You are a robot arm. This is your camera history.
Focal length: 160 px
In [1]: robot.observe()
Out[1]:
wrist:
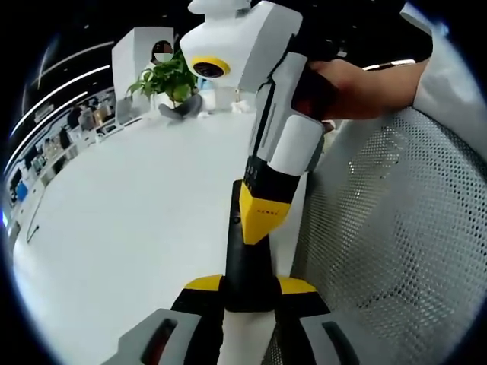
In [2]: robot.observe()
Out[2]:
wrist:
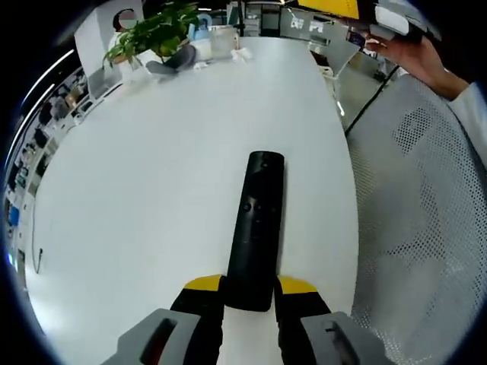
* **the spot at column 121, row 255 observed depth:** 128 millimeters.
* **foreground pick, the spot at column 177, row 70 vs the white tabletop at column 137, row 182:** The white tabletop at column 137, row 182.
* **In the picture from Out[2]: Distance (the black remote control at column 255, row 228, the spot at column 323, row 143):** 153 millimeters.
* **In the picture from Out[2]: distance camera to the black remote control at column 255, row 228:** 115 millimeters.
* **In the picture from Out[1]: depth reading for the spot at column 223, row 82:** 97 millimeters.
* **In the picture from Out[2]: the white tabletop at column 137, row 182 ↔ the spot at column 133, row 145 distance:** 88 millimeters.
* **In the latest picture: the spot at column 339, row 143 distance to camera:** 193 millimeters.
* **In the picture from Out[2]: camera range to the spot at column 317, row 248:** 133 millimeters.
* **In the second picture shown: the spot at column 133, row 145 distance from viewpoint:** 205 millimeters.
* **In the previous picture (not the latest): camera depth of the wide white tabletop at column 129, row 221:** 169 millimeters.
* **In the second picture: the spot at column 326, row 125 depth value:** 211 millimeters.
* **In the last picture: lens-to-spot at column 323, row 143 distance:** 193 millimeters.
